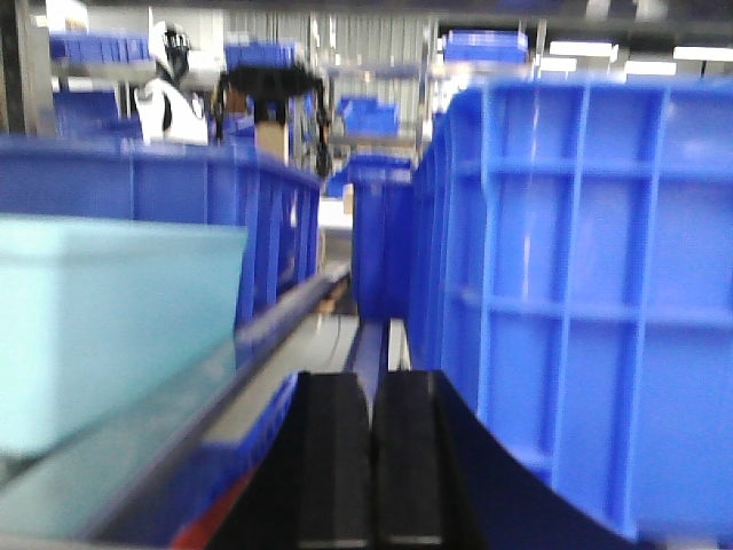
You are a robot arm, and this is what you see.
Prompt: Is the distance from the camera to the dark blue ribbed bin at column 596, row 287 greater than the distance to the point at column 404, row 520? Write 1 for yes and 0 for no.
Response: 1

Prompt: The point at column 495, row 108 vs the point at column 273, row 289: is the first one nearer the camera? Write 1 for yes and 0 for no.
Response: 1

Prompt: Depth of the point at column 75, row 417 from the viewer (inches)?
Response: Roughly 10.3 inches from the viewpoint.

